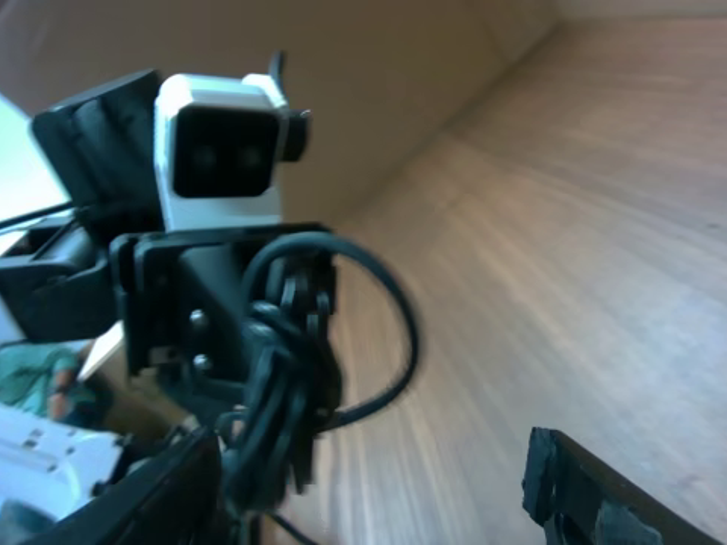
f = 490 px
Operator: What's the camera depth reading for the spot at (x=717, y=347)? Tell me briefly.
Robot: Looks like 313 mm.
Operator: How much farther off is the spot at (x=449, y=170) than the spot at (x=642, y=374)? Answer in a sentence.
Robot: It's 421 mm farther away.
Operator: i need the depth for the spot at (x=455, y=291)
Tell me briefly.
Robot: Estimated at 548 mm.
